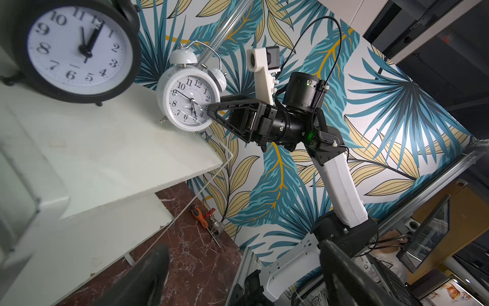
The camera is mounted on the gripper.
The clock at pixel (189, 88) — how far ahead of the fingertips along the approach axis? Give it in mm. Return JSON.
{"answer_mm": 192}
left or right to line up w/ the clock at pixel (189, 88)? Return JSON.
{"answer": "left"}
